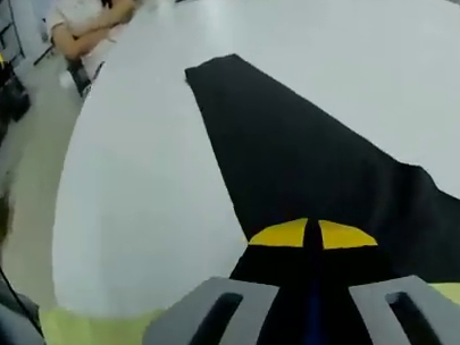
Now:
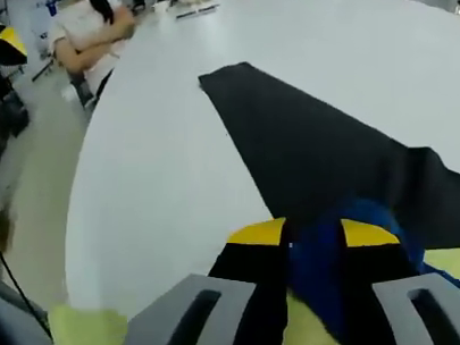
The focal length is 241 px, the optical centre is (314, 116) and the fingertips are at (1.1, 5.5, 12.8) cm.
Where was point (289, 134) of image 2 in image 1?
[269, 137]
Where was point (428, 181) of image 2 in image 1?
[417, 204]
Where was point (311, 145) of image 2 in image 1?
[291, 152]
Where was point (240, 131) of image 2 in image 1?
[221, 130]
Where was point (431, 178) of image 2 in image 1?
[420, 202]
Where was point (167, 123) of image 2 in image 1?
[151, 119]
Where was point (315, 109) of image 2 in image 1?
[300, 110]
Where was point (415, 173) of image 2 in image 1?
[403, 194]
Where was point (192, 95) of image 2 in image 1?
[179, 89]
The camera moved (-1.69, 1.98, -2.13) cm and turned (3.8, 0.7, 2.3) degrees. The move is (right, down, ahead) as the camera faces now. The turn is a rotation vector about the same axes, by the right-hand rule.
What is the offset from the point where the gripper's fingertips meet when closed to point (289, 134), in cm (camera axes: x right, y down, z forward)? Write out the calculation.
Match in image 1: (269, 137)
Lens distortion: small
Without the rotation = (269, 137) rotated by (-3.8, -0.7, -2.3) degrees = (267, 155)
Disparity in x = 267 - 289 = -22 px
Pixels from centre = 267 - 314 = -47 px
Depth = (focal length * move right - pixels from centre * move ahead) / disparity = (241 * (-1.69) - (-47) * (-2.13)) / (-22) = (-407.29 - 100.11) / (-22) = -507.4 / (-22) = 23.1 cm
Right of the camera = (x - centre x) * depth / focal length = (289 - 314) * 23.1 / 241 = -2.4 cm
Down from the camera = (y - centre y) * depth / focal length = (134 - 116) * 23.1 / 241 = 1.7 cm
Offset = (right, down, depth) - fingertips = (-2.4, 1.7, 23.1) - (1.1, 5.5, 12.8) = (-3.5, -3.8, 10.3) cm
Would closing now pinch that exact spot? no
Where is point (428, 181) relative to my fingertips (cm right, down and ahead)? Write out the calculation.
Match in image 1: (417, 204)
Lens distortion: noticeable, but triangulation still works here
Without the rotation = (417, 204) rotated by (-3.8, -0.7, -2.3) degrees = (420, 218)
Disparity in y = 218 - 181 = 37 px
Pixels from centre = 218 - 116 = 102 px
Depth = (focal length * move down - pixels from centre * move ahead) / disparity = (241 * 1.98 - 102 * (-2.13)) / 37 = (477.18 - (-217.26)) / 37 = 694.44 / 37 = 18.8 cm
Right of the camera: about 10.0 cm
Down from the camera: about 5.7 cm
Offset = (right, down, depth) - fingertips = (10.0, 5.7, 18.8) - (1.1, 5.5, 12.8) = (8.9, 0.2, 6.0) cm
Would closing now pinch that exact spot? no
